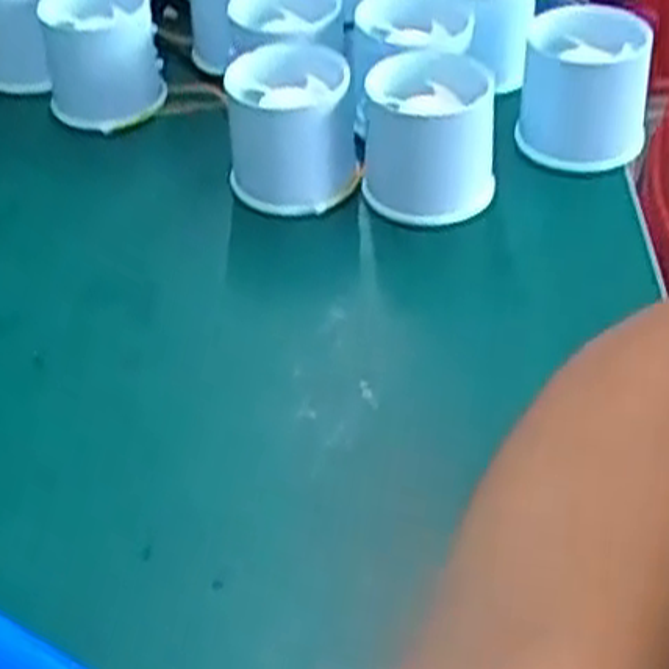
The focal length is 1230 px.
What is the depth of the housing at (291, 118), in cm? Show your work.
Endpoints: (292, 41), (292, 217)
Real size ≈ 7.7 cm
Apparent size = 217 - 41 = 176 px
Distance from the camera = focal length * real size / apparent size = 1230 * 7.7 / 176 = 53.8 cm
